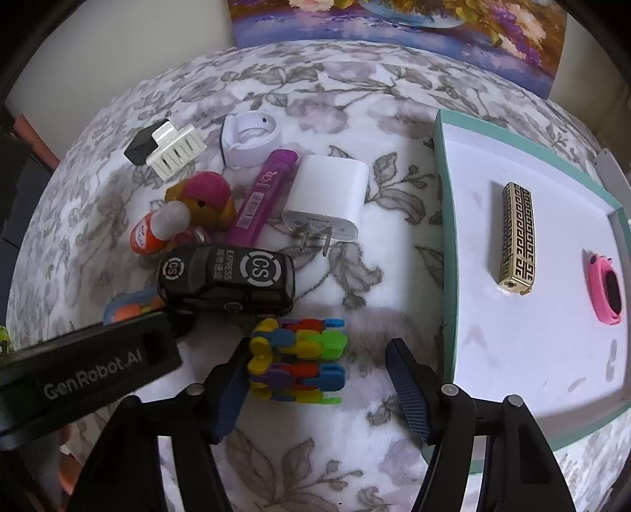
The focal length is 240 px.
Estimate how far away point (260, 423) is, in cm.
11.2
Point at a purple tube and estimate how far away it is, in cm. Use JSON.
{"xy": [262, 196], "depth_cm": 14.3}
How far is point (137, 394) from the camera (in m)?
0.119
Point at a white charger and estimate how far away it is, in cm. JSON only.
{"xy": [327, 199], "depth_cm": 12.0}
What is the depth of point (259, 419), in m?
0.113
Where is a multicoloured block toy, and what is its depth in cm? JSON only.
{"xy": [299, 365], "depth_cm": 9.7}
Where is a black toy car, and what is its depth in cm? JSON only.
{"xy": [226, 277], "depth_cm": 10.0}
